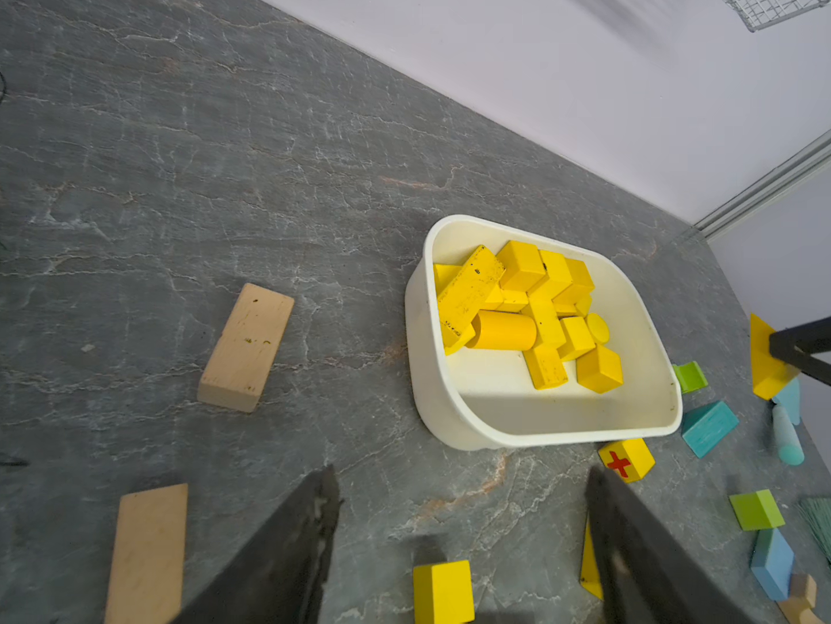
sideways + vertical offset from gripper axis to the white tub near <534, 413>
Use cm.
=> The sideways and vertical offset from the gripper's axis to the white tub near <534, 413> is 6.9 centimeters to the right and 15.9 centimeters down.
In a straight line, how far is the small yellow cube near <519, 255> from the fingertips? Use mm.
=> 248 millimeters from the fingertips.
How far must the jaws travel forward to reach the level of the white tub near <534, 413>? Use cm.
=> 17.9 centimeters ahead.
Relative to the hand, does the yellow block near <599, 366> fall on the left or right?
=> right
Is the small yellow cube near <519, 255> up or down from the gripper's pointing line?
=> Shift down.
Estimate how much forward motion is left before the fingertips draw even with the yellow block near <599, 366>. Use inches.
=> 8.7 inches more.
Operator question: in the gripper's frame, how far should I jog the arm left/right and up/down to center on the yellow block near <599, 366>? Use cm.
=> It's 13.5 centimeters to the right and 14.5 centimeters down.
